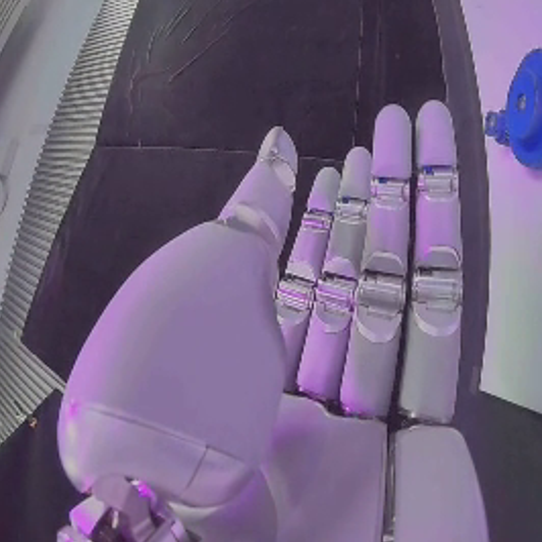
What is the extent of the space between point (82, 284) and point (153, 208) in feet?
1.159

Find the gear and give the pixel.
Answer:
[538,106]

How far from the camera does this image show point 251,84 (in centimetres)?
78.1

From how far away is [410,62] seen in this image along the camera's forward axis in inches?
26.00

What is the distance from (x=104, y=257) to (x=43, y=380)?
0.532m

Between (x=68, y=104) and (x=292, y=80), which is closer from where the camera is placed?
(x=292, y=80)

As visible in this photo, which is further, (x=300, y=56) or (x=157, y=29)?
(x=157, y=29)

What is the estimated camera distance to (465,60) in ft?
0.750

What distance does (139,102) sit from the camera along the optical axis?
89.8 cm

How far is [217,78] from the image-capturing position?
81.8cm

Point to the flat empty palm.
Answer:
(329, 353)

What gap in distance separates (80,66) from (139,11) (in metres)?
0.423

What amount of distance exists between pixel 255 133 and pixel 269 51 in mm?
252

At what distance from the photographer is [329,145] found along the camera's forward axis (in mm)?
705

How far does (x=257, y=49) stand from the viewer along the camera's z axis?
790mm

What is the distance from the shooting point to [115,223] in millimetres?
839

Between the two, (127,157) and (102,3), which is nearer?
(127,157)

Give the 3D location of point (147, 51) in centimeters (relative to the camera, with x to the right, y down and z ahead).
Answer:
(-51.4, -73.9, 92.6)

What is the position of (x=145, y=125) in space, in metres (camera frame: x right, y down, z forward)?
(-0.458, -0.426, 0.875)
